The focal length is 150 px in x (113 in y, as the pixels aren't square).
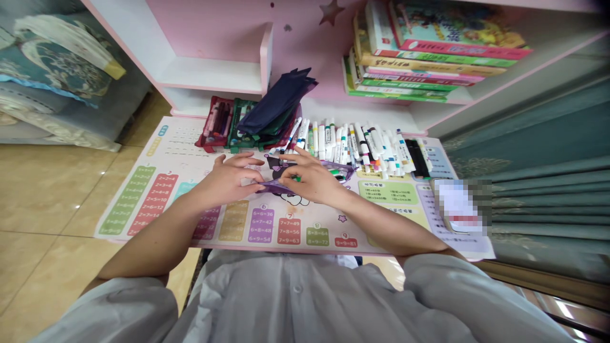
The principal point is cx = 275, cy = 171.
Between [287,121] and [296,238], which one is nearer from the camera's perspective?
[296,238]

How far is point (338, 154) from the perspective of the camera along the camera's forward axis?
1.188ft

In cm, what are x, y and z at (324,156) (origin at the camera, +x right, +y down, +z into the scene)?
(11.9, -4.8, 35.8)

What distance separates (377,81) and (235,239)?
49.3 cm

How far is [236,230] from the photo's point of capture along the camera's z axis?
0.988ft

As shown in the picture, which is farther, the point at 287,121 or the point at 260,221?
the point at 287,121

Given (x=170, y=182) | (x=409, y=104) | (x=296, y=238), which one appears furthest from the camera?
(x=409, y=104)

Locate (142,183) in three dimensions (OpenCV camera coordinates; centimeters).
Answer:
(-29.8, 3.6, 33.1)

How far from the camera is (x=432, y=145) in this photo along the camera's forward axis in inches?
17.22

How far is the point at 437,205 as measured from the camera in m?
0.391

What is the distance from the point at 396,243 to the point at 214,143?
44.8 centimetres

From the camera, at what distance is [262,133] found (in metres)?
0.325

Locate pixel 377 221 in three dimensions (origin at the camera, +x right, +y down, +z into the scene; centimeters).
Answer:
(15.5, 10.2, 22.6)

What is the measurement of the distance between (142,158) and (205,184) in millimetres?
274

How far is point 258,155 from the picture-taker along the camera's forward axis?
38.4 cm

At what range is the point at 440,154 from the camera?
425 mm

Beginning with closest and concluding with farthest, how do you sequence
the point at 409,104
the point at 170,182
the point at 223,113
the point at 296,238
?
the point at 296,238
the point at 170,182
the point at 223,113
the point at 409,104

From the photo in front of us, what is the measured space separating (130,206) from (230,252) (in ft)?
0.823

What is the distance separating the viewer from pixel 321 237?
12.09 inches

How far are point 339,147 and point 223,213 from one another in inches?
13.45

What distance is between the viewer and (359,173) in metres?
0.380

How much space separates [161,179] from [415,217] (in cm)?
59.9

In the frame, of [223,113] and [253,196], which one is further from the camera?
[223,113]
